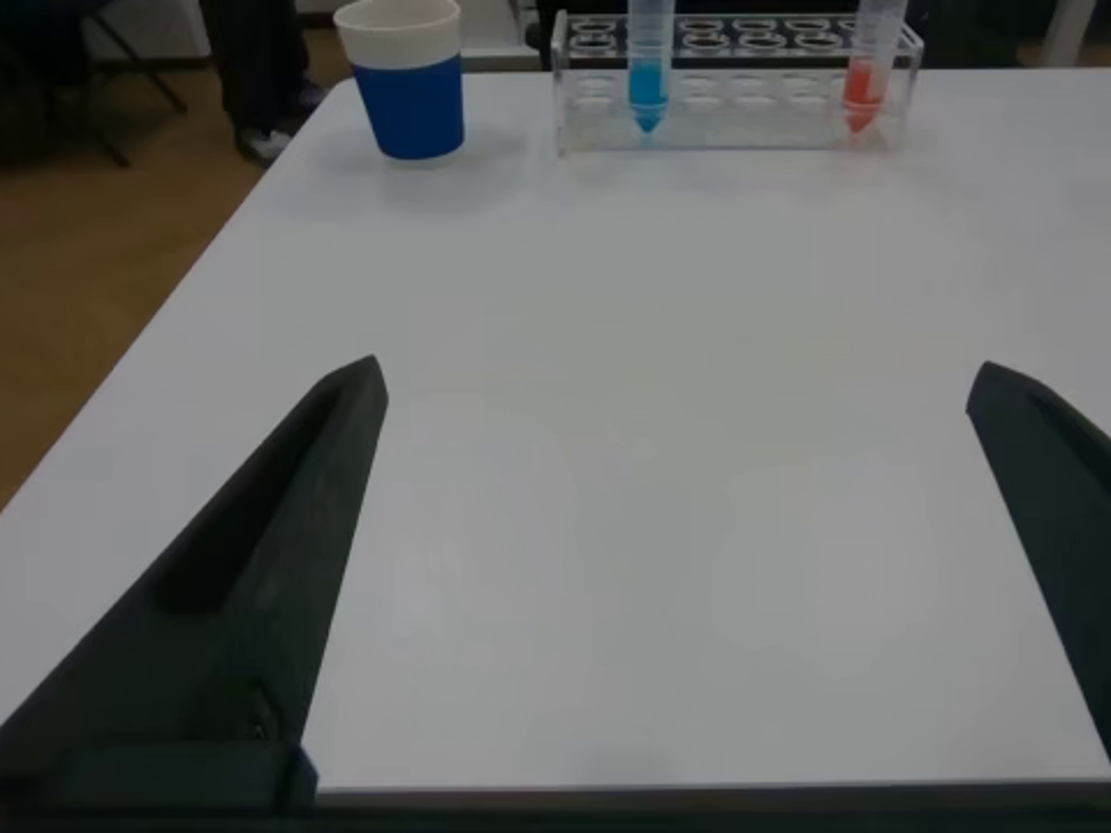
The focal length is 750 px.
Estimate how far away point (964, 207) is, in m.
0.459
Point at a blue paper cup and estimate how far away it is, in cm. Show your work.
Pixel: (396, 33)
Edges: (357, 81), (461, 77)
Span in the image = sqrt((461 - 357)^2 + (81 - 77)^2) = 104 px
Actual span: about 6.4 cm
Depth = focal length * actual span / span in the image = 750 * 6.4 / 104 = 46.2 cm
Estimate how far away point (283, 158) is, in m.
0.514
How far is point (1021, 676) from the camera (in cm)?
23.8
